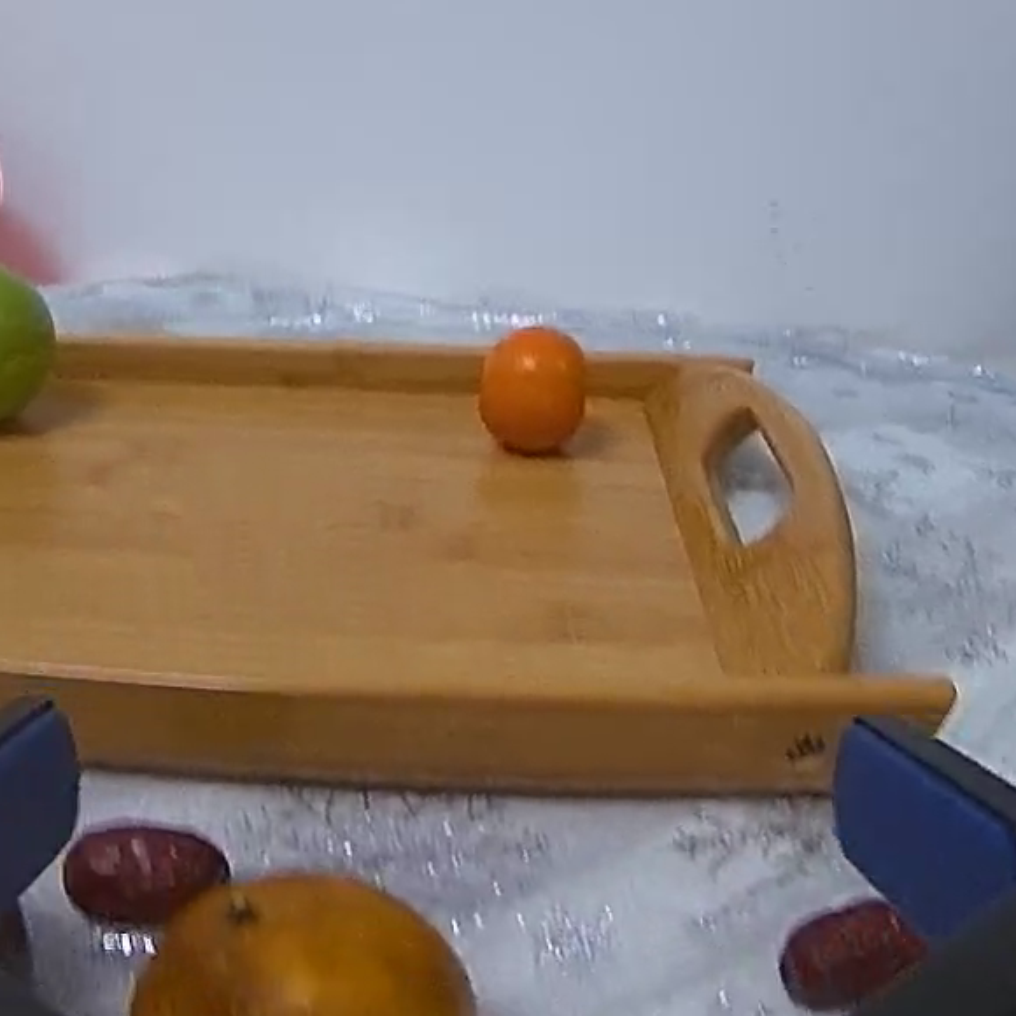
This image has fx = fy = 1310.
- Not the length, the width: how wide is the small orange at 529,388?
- Something like 3.5 cm.
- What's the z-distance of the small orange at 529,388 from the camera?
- The small orange at 529,388 sits about 41.9 cm away.
